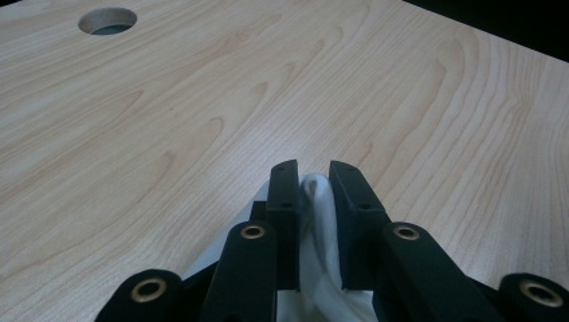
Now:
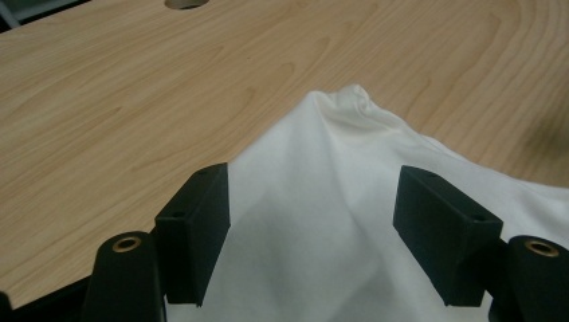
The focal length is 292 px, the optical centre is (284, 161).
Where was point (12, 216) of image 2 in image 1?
out of view
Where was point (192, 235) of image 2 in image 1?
on the gripper
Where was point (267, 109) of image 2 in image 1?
[186, 183]
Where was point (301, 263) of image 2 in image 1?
out of view
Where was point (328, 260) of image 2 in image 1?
out of view
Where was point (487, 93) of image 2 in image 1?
[429, 162]
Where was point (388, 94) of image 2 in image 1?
[326, 163]
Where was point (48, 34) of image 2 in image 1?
out of view
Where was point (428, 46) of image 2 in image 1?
[373, 99]
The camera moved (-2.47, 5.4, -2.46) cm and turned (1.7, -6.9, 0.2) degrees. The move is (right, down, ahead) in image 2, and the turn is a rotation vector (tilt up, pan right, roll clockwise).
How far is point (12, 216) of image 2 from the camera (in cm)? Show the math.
Match in image 1: out of view, so can't triangulate
Depth by eye: about 15.4 cm
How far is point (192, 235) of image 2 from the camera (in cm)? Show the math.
Match in image 1: it moves with the camera, so can't triangulate
Depth by eye: about 6.9 cm
